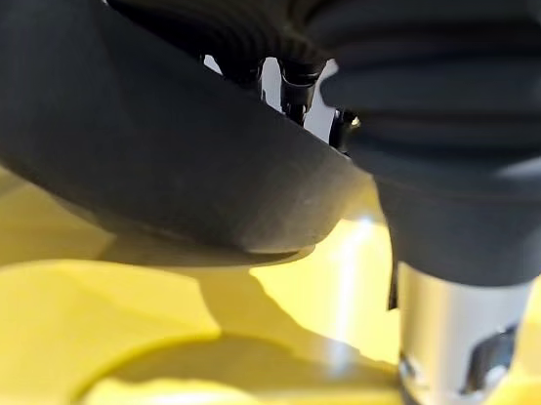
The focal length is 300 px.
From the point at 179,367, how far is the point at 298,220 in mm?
63

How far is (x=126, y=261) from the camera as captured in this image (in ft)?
0.432

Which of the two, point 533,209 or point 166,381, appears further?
point 166,381

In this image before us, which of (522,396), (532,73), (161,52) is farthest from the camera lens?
(522,396)

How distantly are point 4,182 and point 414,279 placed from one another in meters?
0.191

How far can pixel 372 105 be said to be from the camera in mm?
55

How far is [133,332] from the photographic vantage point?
103mm

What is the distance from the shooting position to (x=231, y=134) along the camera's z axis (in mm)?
81

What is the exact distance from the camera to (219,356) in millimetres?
97

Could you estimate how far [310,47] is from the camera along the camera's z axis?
0.086 meters

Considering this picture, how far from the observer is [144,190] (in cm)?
8.3

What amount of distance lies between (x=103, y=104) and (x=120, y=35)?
0.60 inches

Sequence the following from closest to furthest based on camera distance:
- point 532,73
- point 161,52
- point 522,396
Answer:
point 532,73 < point 161,52 < point 522,396

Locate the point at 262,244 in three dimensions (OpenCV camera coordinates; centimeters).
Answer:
(-0.3, 1.6, 11.8)

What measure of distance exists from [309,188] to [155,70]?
60mm

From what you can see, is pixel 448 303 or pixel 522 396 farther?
pixel 522 396

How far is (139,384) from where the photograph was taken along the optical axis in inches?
3.31

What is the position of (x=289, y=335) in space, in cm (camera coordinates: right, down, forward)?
(0.7, 5.0, 11.3)

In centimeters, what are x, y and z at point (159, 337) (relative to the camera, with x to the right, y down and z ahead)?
(-3.8, 4.6, 10.3)

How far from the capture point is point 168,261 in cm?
13.5

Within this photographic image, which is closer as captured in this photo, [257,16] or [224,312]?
[257,16]

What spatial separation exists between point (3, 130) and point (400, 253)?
95 millimetres

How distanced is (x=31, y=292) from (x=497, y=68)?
14.5 centimetres
